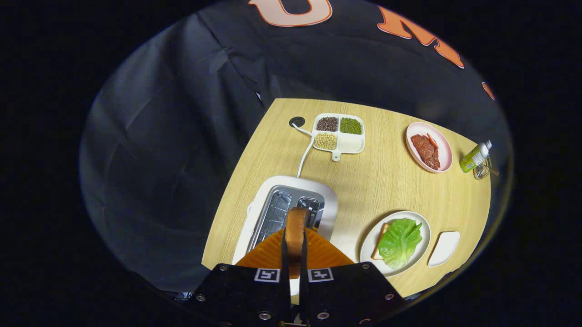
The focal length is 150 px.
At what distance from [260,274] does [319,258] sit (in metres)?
0.04

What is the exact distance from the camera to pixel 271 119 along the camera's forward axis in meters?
0.57

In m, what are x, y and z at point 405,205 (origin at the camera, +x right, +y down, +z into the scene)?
(0.290, 0.110, 0.305)

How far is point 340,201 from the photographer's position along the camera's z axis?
14.02 inches

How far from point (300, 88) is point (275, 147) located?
52.0cm

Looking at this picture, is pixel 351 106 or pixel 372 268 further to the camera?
pixel 351 106

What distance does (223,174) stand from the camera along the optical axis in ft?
2.88

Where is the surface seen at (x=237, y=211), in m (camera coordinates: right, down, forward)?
(-0.172, 0.143, 0.400)

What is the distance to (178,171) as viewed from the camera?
55.2 centimetres

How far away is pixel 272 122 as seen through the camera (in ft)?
1.82

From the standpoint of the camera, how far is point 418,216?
258mm

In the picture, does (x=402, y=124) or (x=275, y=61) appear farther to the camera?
(x=275, y=61)

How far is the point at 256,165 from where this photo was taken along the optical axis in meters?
0.47

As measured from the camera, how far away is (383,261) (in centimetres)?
24.4

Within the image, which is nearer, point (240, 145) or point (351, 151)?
point (351, 151)

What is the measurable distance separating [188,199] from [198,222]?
0.536ft

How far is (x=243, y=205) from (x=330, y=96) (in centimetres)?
71.5

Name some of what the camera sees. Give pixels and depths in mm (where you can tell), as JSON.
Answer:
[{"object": "divided white dish", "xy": [352, 145], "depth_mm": 405}, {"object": "white toaster", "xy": [332, 200], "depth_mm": 198}, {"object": "green bottle", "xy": [475, 157]}, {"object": "small white tray", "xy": [444, 247]}, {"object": "pink plate", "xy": [443, 152]}, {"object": "round white plate", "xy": [420, 222]}]
